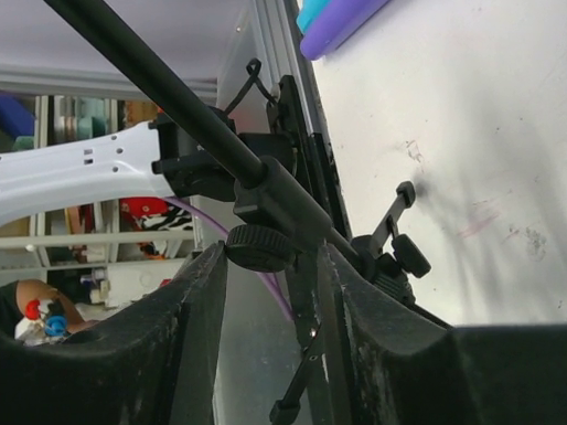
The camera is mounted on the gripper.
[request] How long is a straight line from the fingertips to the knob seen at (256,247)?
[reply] approx 0.5 inches
